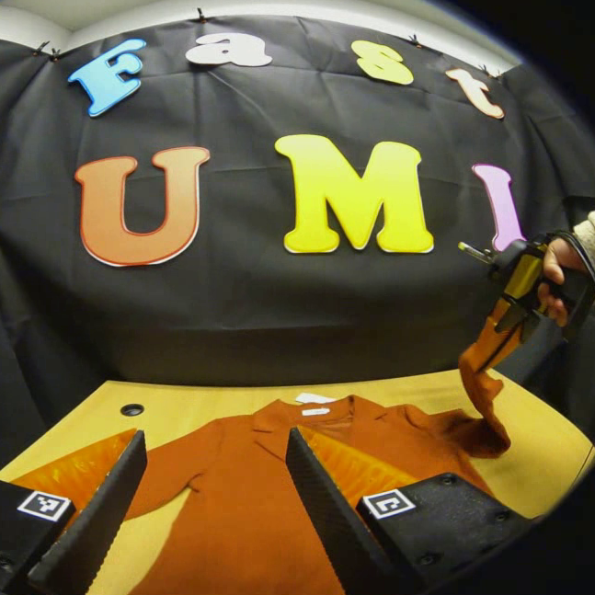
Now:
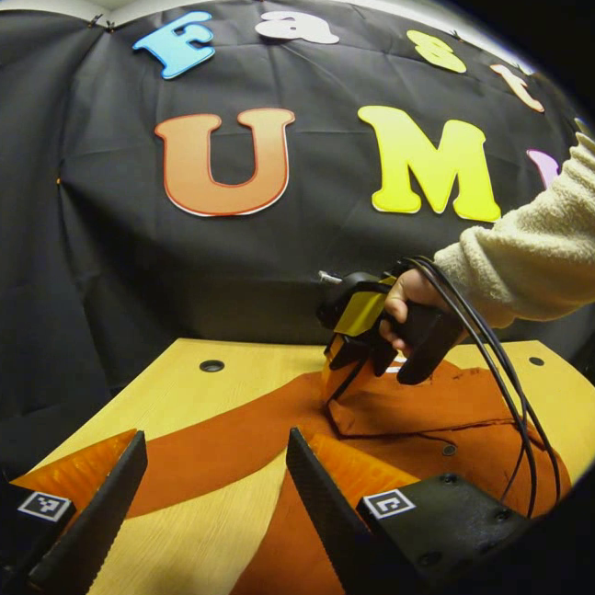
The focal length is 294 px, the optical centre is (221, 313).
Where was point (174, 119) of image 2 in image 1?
[92, 162]
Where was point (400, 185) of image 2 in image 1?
[316, 222]
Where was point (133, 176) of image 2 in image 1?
[54, 223]
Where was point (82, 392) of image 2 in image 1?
[20, 430]
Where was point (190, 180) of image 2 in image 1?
[104, 229]
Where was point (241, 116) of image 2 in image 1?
[156, 157]
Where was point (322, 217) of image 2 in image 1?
[230, 262]
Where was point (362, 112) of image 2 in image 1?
[280, 144]
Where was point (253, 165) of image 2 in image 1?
[164, 210]
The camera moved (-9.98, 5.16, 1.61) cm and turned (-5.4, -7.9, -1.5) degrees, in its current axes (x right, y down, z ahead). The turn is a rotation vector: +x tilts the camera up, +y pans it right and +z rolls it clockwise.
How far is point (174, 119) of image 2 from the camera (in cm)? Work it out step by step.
In image 1: (92, 162)
Lens distortion: too large to triangulate
Depth: about 53.7 cm
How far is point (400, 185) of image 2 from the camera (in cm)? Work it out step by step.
In image 1: (316, 222)
Lens distortion: too large to triangulate
Depth: about 46.0 cm
